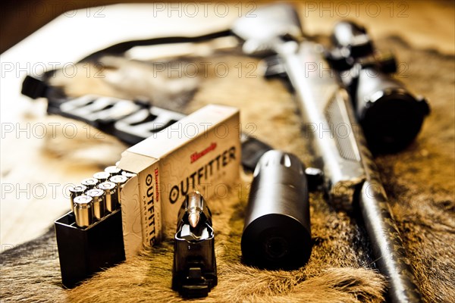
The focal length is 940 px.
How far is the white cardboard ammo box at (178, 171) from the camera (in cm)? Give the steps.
Edges: (236, 108), (127, 256)
Actual span ≈ 14.8 cm
Span in the image = √((236 − 127)² + (256 − 108)²) = 184 px
Depth = focal length × actual span ÷ span in the image = 940 × 14.8 ÷ 184 = 75.6 cm
